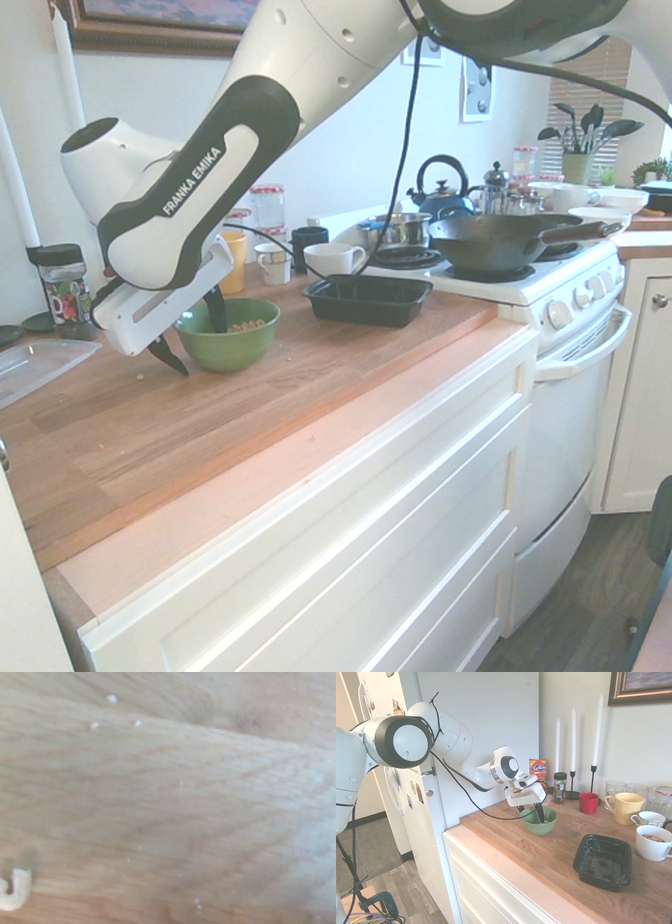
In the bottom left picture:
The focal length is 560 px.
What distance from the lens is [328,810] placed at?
170 mm

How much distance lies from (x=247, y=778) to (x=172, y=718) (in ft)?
0.09

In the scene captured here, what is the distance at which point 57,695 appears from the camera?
15.1 centimetres

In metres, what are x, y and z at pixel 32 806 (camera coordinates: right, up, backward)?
(-0.033, -0.002, -0.143)

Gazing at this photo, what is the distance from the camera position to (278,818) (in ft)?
0.54

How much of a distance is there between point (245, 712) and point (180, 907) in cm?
6.1

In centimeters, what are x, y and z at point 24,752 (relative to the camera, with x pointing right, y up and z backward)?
(-3.5, 1.1, -14.5)

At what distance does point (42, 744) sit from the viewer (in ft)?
0.48

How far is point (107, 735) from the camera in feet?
0.50

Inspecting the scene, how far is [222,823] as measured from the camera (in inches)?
6.22

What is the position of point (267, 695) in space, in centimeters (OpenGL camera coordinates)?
(3.0, 3.2, -17.2)

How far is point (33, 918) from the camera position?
0.14 metres

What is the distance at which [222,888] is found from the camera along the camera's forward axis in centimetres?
15.3

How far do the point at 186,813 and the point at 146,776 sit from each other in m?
0.01

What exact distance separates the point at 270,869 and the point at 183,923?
0.03 metres

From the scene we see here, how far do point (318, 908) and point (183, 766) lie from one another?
0.187 ft

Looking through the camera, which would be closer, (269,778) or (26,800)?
(26,800)

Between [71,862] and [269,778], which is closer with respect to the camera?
[71,862]

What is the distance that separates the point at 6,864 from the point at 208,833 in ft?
0.17

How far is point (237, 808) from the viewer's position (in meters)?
0.16

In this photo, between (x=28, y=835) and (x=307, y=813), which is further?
(x=307, y=813)
